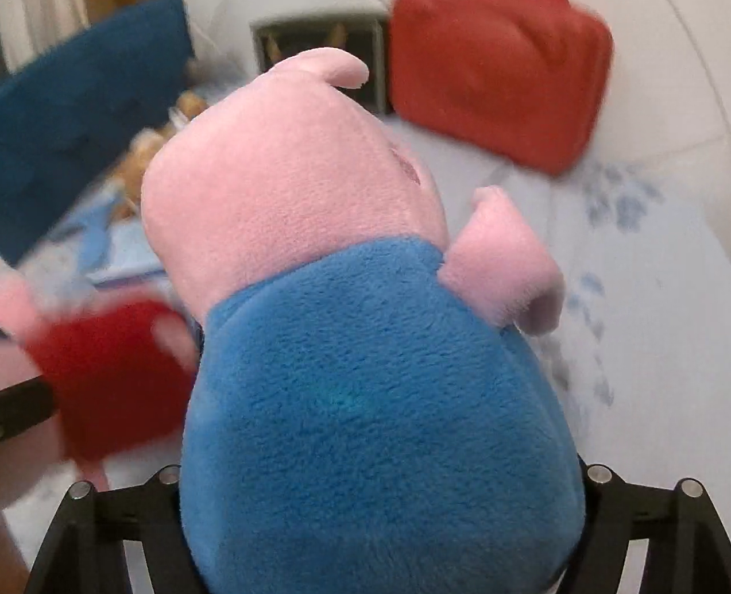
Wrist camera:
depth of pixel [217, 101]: 65.4 centimetres
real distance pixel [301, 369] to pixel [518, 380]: 4.1 centimetres
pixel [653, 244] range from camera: 31.8 centimetres
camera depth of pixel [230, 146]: 7.7 centimetres
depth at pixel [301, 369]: 6.0 centimetres
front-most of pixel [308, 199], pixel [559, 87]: pixel [308, 199]
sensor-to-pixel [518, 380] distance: 6.2 centimetres
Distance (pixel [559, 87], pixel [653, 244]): 21.7 centimetres
